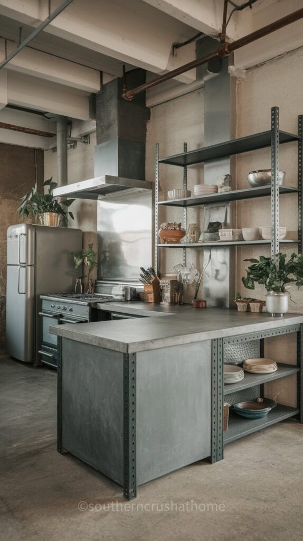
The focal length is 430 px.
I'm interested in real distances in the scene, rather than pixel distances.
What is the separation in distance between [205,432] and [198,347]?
0.55 m

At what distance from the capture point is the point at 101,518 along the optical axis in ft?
7.20

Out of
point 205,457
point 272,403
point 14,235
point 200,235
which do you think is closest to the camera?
point 205,457

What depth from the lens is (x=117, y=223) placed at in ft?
18.1

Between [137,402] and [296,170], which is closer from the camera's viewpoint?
[137,402]

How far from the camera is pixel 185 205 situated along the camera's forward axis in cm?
462

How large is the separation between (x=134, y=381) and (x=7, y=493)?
3.22 feet

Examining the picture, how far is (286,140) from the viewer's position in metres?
3.70

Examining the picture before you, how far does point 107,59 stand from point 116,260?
2369 millimetres

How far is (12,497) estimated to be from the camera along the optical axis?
2.39 m

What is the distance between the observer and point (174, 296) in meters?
4.42

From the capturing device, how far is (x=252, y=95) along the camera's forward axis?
406 cm

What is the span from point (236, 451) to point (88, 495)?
3.68 ft

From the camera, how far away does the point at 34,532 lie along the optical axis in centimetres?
208

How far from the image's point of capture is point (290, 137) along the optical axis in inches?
141

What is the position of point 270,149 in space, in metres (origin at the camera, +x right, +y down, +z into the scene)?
(1.09, -1.11, 3.94)

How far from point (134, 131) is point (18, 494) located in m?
4.04

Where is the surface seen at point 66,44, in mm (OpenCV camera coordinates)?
(-906, -2412, 4594)

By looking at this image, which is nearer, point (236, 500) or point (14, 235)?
point (236, 500)

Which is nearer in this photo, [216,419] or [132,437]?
[132,437]

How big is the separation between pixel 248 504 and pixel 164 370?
0.84 m

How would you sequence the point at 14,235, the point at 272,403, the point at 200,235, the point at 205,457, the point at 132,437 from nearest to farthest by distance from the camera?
the point at 132,437, the point at 205,457, the point at 272,403, the point at 200,235, the point at 14,235

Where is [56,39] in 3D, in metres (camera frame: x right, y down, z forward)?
(-1.00, -2.41, 4.49)
